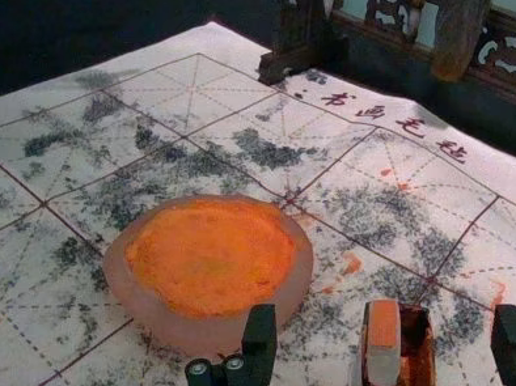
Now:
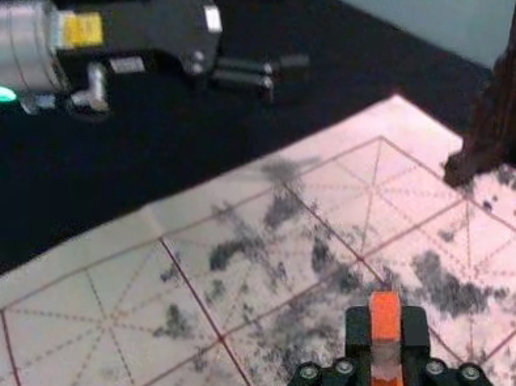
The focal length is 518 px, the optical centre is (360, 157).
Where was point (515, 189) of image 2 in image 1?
[321, 83]
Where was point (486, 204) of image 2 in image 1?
[297, 95]
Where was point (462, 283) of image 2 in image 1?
[279, 147]
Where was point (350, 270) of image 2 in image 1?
[174, 145]
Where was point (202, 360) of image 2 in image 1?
[24, 223]
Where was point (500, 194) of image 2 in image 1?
[309, 87]
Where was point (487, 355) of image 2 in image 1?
[302, 189]
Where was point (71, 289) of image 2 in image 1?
out of view
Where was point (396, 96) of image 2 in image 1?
[210, 22]
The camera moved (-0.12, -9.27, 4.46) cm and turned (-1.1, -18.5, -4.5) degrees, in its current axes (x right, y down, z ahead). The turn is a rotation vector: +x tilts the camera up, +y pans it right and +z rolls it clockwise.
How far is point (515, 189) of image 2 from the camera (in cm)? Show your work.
Match in image 1: (321, 83)
Lens distortion: small
Corrected for the turn = (321, 83) rotated by (1.1, 18.5, 4.5) degrees = (498, 74)
Parallax in y = 74 - 189 = -115 px
Pixels from centre = 74 - 157 = -83 px
Depth = (focal length · move down - pixels from centre · move ahead) / parallax = (518 · (-9.27) - (-83) · 4.46) / (-115) = (-4801.86 - (-370.18)) / (-115) = -4431.68 / (-115) = 38.5 cm
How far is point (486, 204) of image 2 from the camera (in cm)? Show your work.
Match in image 1: (297, 95)
Lens distortion: small
Corrected for the turn = (297, 95) rotated by (1.1, 18.5, 4.5) degrees = (472, 86)
Parallax in y = 86 - 204 = -118 px
Pixels from centre = 86 - 157 = -71 px
Depth = (focal length · move down - pixels from centre · move ahead) / parallax = (518 · (-9.27) - (-71) · 4.46) / (-118) = (-4801.86 - (-316.66)) / (-118) = -4485.2 / (-118) = 38.0 cm
